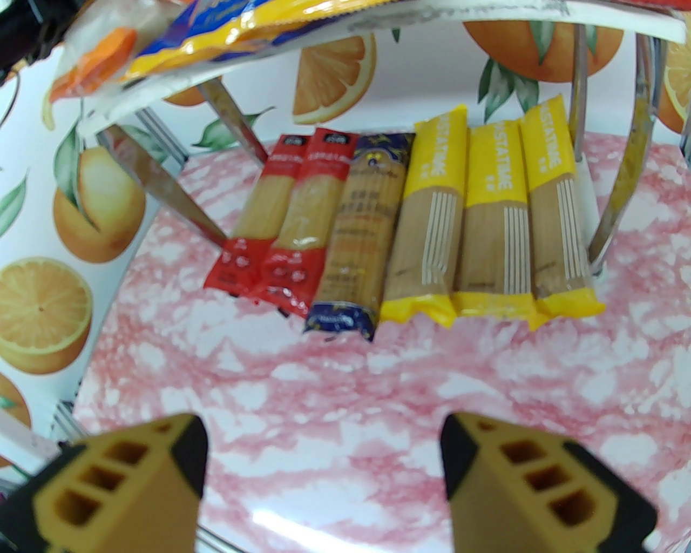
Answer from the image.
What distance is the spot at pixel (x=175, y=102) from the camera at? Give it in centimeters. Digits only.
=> 74.0
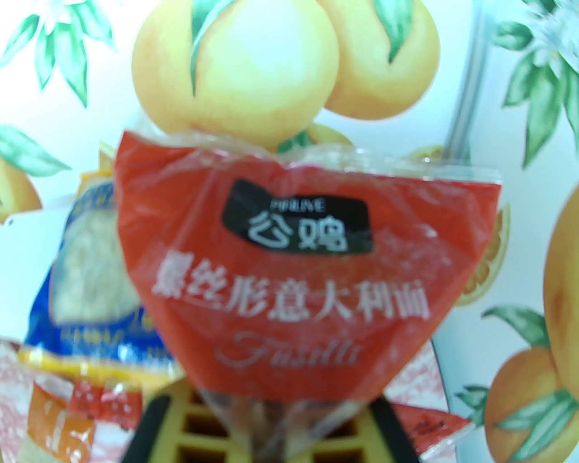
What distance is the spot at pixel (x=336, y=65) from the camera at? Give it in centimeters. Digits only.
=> 39.8
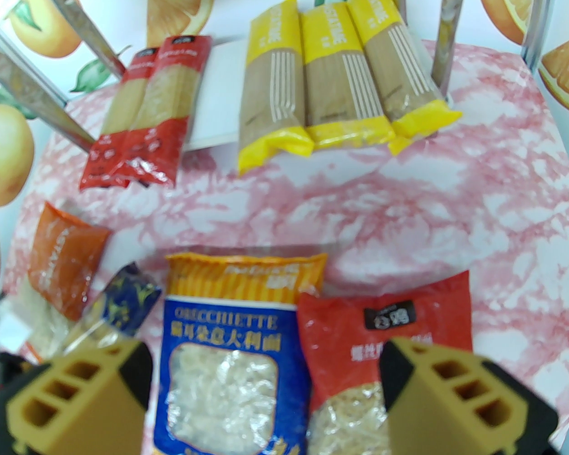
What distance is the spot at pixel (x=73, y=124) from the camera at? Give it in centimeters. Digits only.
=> 31.4
